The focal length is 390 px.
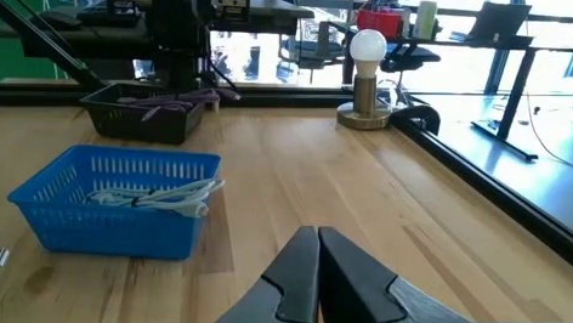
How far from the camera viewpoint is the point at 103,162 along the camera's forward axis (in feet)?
1.33

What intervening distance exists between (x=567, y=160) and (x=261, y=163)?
3.22 m

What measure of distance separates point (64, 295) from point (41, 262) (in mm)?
50

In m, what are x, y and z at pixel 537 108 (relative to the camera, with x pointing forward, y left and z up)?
(4.047, -2.578, 0.542)

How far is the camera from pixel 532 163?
288.8 centimetres

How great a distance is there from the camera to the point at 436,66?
405.1 cm

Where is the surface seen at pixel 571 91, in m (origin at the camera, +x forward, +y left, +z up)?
(4.425, -3.201, 0.784)

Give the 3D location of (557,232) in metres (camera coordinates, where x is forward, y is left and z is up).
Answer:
(0.403, -0.281, -0.074)

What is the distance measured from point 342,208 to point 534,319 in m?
0.20

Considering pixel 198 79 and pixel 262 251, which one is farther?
pixel 198 79

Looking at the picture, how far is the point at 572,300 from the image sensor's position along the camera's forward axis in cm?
33.3

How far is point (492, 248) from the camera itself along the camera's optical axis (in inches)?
15.51

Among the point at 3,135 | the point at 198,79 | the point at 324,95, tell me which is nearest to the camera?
the point at 3,135

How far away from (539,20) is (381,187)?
4.81 metres

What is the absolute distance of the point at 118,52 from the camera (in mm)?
1018

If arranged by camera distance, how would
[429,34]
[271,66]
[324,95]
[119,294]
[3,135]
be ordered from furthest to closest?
[271,66] > [429,34] > [324,95] > [3,135] > [119,294]

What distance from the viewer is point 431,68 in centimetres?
404.7

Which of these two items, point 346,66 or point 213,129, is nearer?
point 213,129

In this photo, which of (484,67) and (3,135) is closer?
(3,135)

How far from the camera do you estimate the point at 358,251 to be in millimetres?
86

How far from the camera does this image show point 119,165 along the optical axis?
0.41 m

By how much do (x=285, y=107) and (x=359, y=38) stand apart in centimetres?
19.2

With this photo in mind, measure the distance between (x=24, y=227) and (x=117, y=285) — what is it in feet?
0.43
